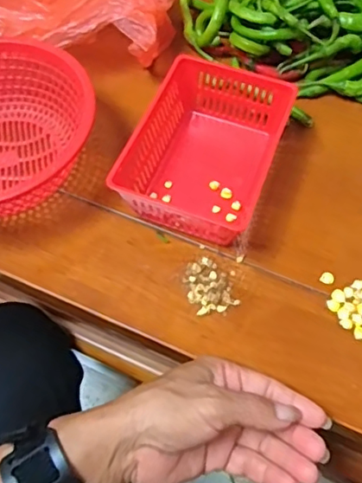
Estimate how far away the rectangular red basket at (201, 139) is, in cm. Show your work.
Edge pixels: (227, 65), (168, 229)
Physical size ≈ 15.0 cm
Size in the image = sqrt((227 - 168)^2 + (229 - 65)^2) = 174 px
Focal length ≈ 540 px
Depth = focal length * physical size / size in the image = 540 * 15.0 / 174 = 46.6 cm
